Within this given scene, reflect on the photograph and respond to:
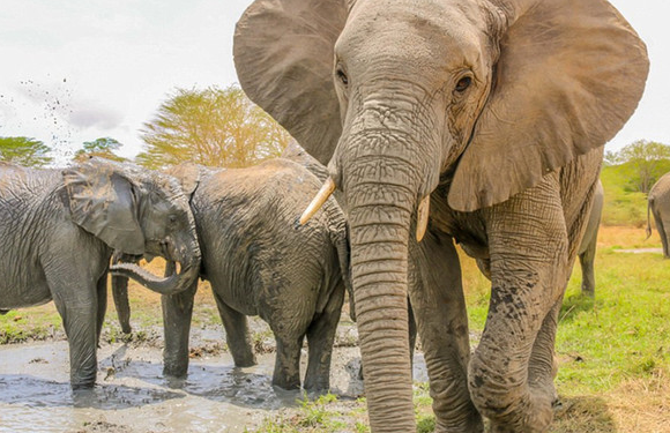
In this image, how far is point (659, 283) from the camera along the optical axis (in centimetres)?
1176

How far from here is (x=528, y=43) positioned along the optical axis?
3.28m

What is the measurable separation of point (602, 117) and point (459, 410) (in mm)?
1635

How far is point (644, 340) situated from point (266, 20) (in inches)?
207

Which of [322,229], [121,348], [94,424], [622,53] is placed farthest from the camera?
[121,348]

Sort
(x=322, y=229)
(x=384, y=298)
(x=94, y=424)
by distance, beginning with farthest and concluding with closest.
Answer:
(x=322, y=229) > (x=94, y=424) > (x=384, y=298)

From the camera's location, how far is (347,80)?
10.1 ft

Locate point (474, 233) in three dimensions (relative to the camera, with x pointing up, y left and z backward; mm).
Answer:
(-85, -680, -3785)

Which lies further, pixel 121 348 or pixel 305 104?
pixel 121 348

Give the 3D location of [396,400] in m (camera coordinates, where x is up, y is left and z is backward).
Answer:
(-0.63, -0.21, -2.66)

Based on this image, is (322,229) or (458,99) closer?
(458,99)

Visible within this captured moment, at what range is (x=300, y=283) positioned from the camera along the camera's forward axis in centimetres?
623

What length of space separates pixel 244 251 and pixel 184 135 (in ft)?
33.3

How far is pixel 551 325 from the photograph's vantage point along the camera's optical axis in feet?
14.6

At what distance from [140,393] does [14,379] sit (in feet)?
4.66

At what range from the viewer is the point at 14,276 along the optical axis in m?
6.70

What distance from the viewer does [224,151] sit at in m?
15.0

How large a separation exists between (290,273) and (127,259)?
2.08 meters

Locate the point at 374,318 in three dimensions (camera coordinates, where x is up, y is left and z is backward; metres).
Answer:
(-0.35, -0.14, -2.69)

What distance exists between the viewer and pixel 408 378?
2.69m

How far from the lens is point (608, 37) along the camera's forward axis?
3311 millimetres

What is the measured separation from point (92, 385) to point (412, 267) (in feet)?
11.6

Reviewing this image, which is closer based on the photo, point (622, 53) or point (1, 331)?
point (622, 53)
